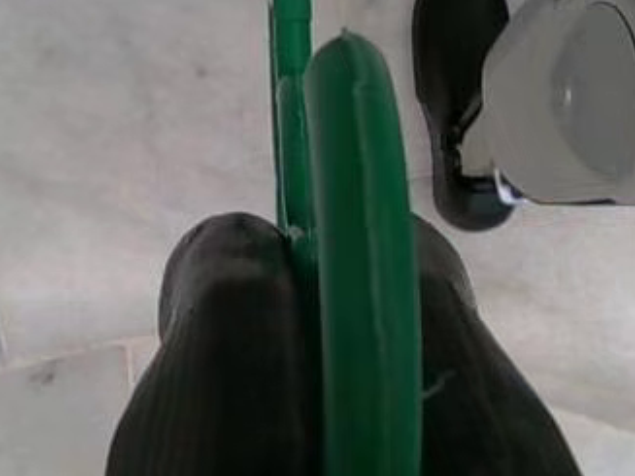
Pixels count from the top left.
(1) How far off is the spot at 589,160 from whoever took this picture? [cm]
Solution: 28.0 centimetres
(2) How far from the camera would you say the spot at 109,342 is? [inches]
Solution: 25.9 inches
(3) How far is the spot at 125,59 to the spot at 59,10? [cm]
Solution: 6.5 centimetres
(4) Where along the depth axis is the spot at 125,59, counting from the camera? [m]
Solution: 0.605 metres
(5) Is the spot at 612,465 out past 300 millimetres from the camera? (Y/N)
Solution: Y
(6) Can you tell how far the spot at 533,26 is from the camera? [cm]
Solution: 30.5 centimetres
